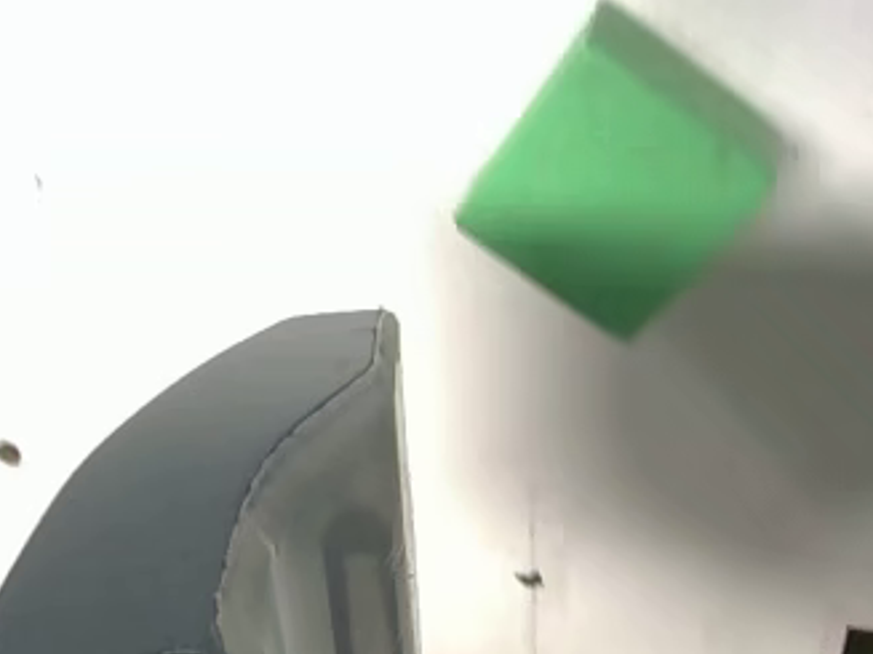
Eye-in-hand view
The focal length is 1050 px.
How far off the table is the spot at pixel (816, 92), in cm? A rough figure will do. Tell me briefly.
Its height is 0 centimeters.
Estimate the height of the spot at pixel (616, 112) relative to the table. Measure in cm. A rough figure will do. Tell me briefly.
It's 4 centimeters up.
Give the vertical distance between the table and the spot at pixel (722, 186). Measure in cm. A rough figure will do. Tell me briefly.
Its height is 4 centimeters.
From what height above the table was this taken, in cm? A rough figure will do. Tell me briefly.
The camera is at 22 centimeters.
